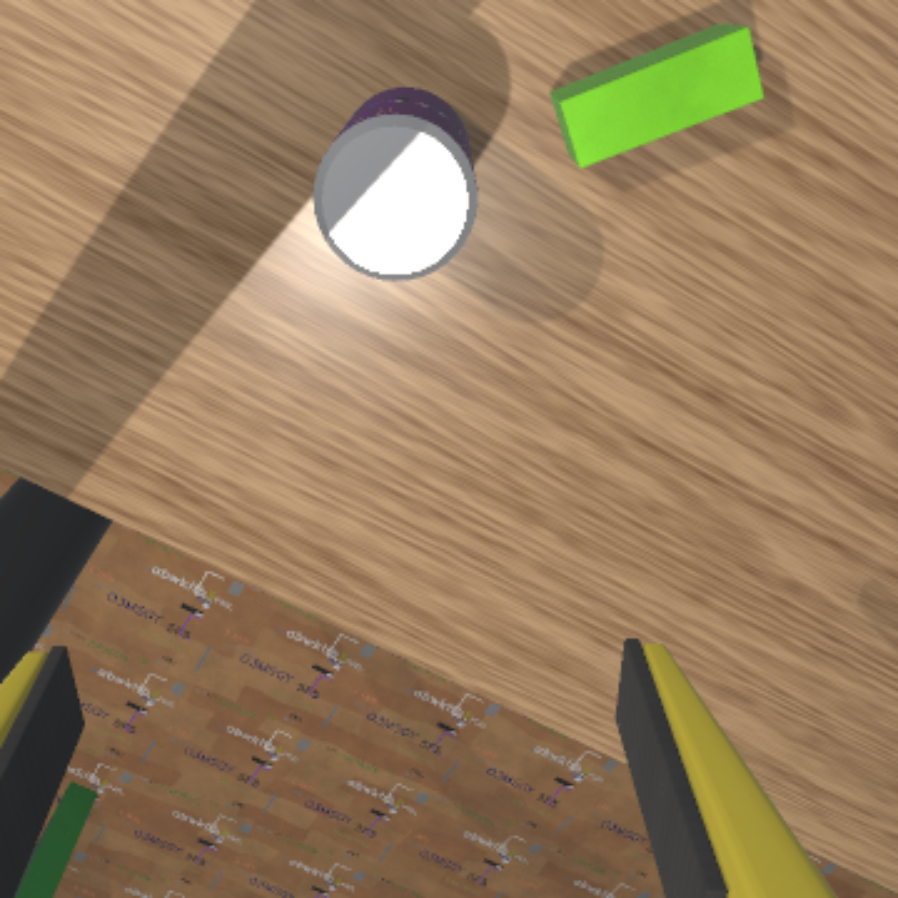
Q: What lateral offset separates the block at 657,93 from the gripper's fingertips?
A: Right: 4.8 inches
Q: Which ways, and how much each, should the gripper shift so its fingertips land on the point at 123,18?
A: Left: 5.1 inches, up: 2.2 inches, forward: 16.2 inches
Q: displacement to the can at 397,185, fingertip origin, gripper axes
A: Right: 0.2 inches, up: 0.1 inches, forward: 11.1 inches
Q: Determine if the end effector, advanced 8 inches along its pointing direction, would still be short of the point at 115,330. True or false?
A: True
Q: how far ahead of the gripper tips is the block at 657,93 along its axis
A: 13.8 inches
